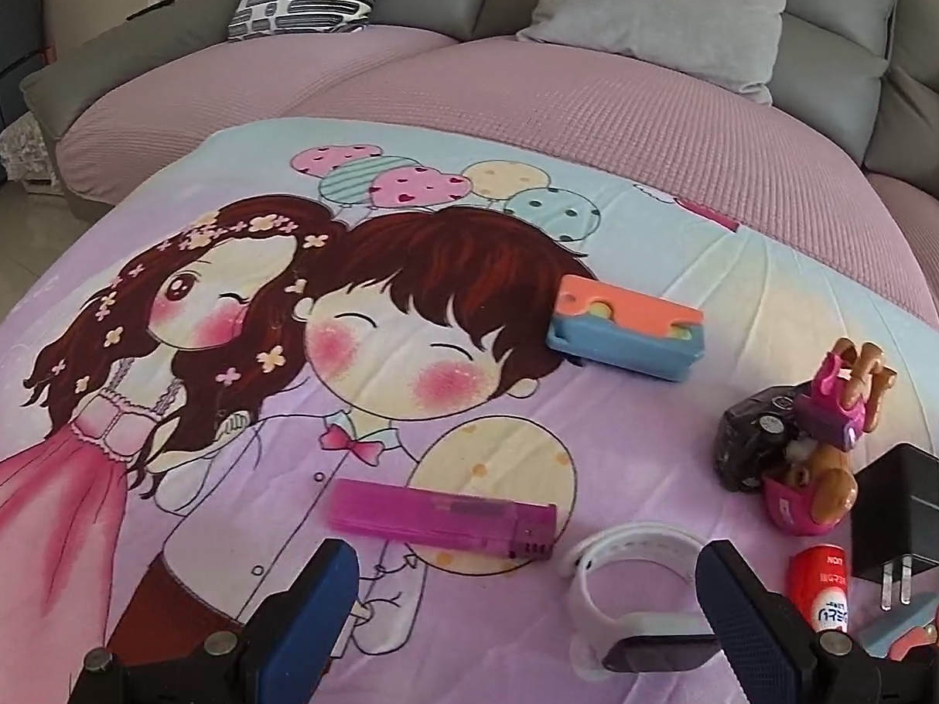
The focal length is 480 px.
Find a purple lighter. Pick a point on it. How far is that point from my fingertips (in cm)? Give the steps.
Where the fingertips would meet: at (522, 541), depth ≈ 13.1 cm
Purple lighter: at (442, 517), depth ≈ 15.7 cm
Ahead = object depth - fingertip depth = 15.7 - 13.1 = 2.6 cm
Right of the fingertips ≈ -2.7 cm
Down from the fingertips ≈ -0.1 cm
Total distance = sqrt(ahead^2 + right^2 + down^2) = sqrt(2.6^2 + (-2.7)^2 + (-0.1)^2) = 3.7 cm
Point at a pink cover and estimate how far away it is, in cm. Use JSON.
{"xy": [604, 111], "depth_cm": 39.5}
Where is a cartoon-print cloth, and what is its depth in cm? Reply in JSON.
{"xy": [217, 582], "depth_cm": 13.5}
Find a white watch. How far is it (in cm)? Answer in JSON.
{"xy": [635, 598], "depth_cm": 15.4}
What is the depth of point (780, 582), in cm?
16.0
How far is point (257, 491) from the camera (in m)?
0.158
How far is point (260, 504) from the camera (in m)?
0.155
